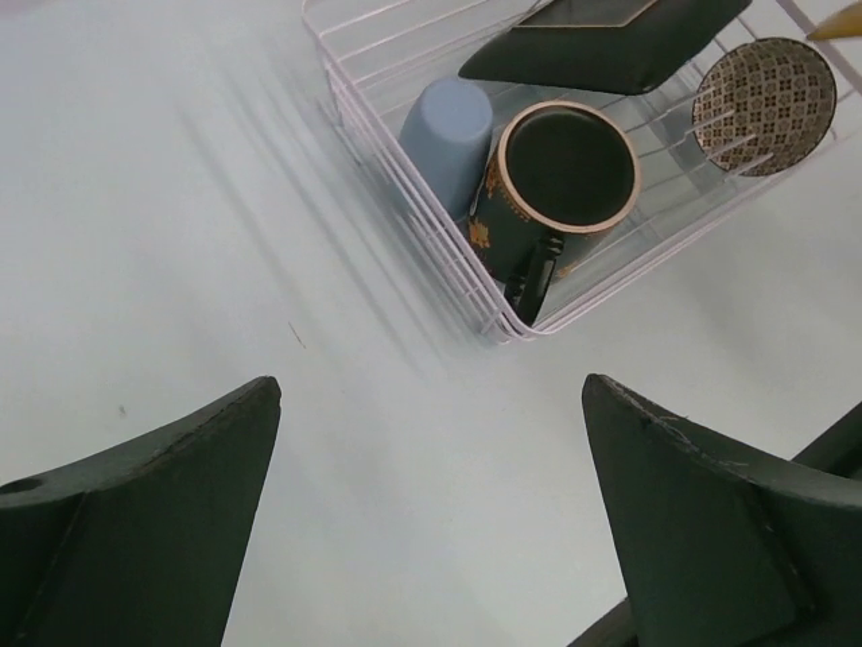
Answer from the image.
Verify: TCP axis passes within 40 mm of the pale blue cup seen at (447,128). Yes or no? No.
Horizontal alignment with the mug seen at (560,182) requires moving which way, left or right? right
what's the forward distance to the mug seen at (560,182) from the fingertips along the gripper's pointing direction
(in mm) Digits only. 215
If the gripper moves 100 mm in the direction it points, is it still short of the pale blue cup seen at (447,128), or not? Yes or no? Yes.
